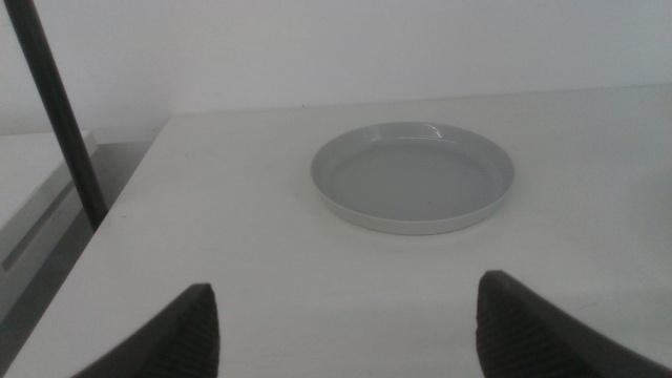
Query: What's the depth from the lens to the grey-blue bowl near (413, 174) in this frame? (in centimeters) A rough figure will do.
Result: I'd say 47 centimeters.
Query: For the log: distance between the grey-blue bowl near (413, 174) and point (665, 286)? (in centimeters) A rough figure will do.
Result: roughly 22 centimeters
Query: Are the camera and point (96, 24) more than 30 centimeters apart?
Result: yep
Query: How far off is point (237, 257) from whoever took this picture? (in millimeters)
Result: 377 millimeters.
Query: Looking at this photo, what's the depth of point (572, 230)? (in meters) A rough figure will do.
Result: About 0.38 meters.
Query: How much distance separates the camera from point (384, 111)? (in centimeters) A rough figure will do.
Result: 61 centimeters from the camera.
